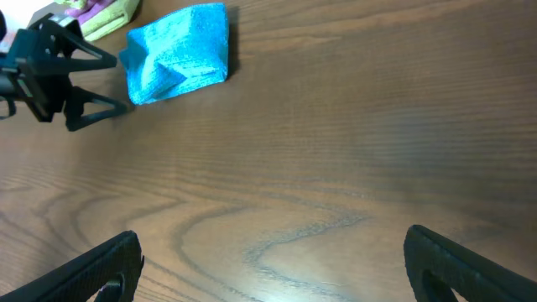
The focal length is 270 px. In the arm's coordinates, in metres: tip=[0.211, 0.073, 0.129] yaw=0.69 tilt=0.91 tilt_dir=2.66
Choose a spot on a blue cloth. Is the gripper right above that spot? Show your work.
Blue cloth: at (174, 54)
Where the gripper would land: (347, 256)
Gap right in the picture ≈ -0.167 m
Gap up in the picture ≈ 0.220 m
Picture right, in the arm's axes = (cos(yaw), sin(yaw)) = (cos(0.69), sin(0.69)) = (0.771, 0.637)
Picture up, in the arm's axes = (-sin(yaw), cos(yaw)) = (-0.637, 0.771)
Move = gap right × picture right + gap up × picture up = -0.167 × (0.771, 0.637) + 0.220 × (-0.637, 0.771) = (-0.269, 0.063) m
New position = tip + move = (0.211, 0.073) + (-0.269, 0.063) = (-0.058, 0.136) m
Length of the move = √((-0.269)² + 0.063²) = 0.276 m
Lined up (within 0.02 m)? 0.276 ≥ 0.02, so no
